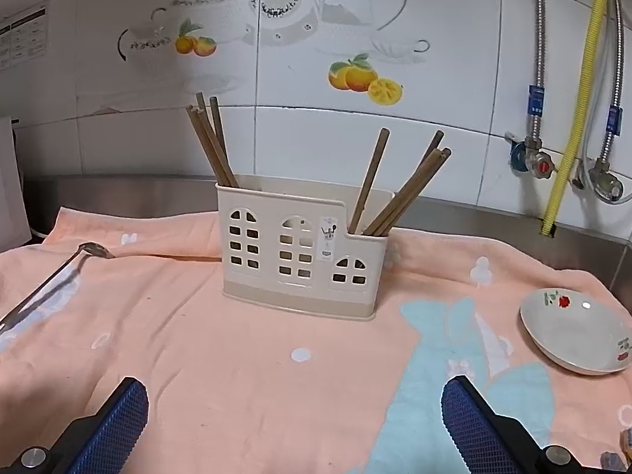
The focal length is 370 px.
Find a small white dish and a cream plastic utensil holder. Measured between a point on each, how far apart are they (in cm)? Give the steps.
Small white dish: at (575, 330), depth ≈ 38.6 cm
Cream plastic utensil holder: at (288, 250), depth ≈ 40.0 cm
Difference in the image plane ≈ 40.4 cm
Depth difference = 40.0 − 38.6 = 1.4 cm
Total distance = √(difference in the image plane² + depth difference²) = √(40.4² + 1.4²) = 40.4 cm
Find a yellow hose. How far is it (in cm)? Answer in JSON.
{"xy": [555, 191], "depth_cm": 42.6}
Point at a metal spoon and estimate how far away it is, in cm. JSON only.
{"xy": [90, 247], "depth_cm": 48.0}
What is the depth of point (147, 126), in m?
0.507
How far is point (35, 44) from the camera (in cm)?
44.4
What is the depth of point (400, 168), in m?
0.476
